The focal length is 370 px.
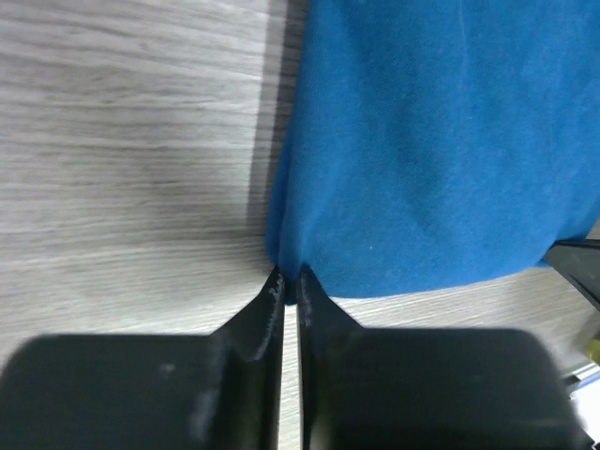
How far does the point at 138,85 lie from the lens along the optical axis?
0.09m

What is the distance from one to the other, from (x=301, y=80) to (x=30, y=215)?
3.36 inches

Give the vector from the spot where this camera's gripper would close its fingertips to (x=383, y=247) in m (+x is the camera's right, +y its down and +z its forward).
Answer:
(0.040, -0.010, 0.011)

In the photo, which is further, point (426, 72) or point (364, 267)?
point (364, 267)

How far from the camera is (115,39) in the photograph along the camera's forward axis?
0.09 meters

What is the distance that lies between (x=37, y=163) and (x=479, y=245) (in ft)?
0.62

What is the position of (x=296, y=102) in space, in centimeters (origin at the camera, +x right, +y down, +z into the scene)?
(-0.1, -3.9, 11.5)

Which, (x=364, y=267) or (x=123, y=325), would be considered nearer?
(x=123, y=325)

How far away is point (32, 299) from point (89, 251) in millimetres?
23

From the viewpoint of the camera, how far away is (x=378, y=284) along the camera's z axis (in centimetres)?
17.2

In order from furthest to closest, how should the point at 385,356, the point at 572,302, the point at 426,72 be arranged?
the point at 572,302
the point at 426,72
the point at 385,356

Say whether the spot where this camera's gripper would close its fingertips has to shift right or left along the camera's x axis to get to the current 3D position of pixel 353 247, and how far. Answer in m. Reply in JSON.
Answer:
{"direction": "right", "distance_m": 0.025}

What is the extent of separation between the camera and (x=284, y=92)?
113mm

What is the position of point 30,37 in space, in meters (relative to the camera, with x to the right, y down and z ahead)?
(-0.060, -0.042, 0.080)

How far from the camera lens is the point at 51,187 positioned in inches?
3.83

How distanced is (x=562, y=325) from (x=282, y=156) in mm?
387

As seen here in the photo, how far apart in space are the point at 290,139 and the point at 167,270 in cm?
6.1

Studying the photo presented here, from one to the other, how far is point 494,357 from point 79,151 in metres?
0.10

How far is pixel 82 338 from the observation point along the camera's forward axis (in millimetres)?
34

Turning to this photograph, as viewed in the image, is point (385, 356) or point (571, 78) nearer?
point (385, 356)

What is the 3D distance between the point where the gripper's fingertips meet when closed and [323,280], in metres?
0.02

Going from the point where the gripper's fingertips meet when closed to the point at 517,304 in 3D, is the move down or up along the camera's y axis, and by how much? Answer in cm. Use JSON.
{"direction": "down", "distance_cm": 4.3}

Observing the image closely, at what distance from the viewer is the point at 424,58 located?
0.12 meters

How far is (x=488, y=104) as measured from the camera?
5.82 inches

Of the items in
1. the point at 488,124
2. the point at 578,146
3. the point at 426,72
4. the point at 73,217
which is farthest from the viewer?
the point at 578,146

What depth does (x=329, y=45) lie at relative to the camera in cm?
11.0

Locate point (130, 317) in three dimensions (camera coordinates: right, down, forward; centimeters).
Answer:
(-6.0, 3.2, 13.0)
